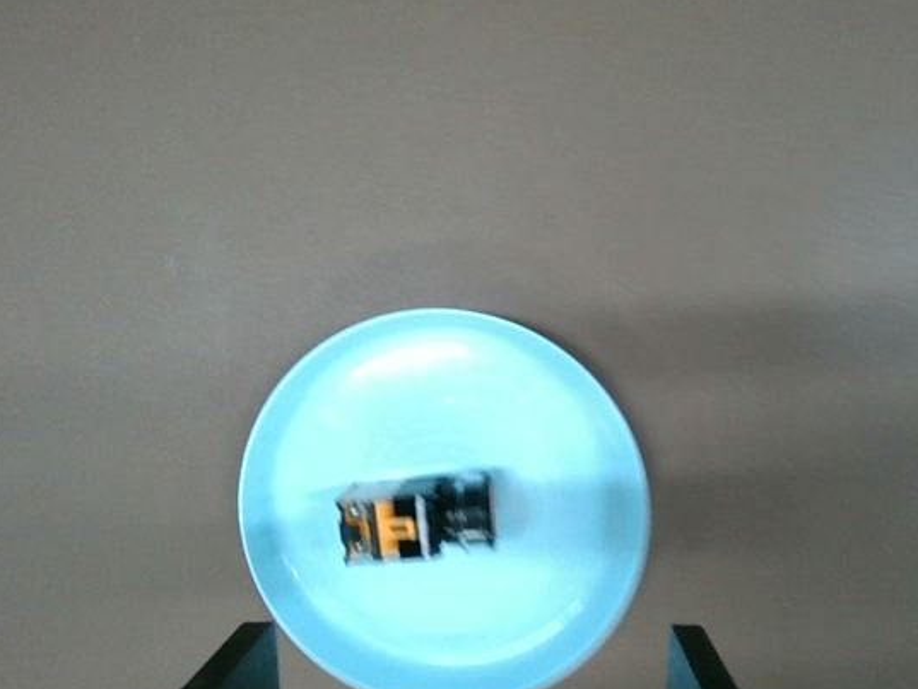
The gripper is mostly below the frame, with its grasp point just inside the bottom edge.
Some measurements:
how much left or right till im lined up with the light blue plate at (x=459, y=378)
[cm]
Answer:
With respect to the gripper tips, the lateral displacement of the light blue plate at (x=459, y=378) is 1.5 cm left.
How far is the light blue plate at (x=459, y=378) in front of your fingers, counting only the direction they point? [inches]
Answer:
Only counting the approach direction, the light blue plate at (x=459, y=378) is forward of the fingertip plane by 5.6 in.
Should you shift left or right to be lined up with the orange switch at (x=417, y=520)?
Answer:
Measured against the claw, the orange switch at (x=417, y=520) lies left.
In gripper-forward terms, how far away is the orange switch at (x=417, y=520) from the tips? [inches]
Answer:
Measured along the approach axis, the fingertips are short of the orange switch at (x=417, y=520) by 4.6 in.
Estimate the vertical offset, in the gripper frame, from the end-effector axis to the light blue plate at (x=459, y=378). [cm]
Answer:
The up/down move of the end effector in its own frame that lines it up with the light blue plate at (x=459, y=378) is 6.4 cm up.
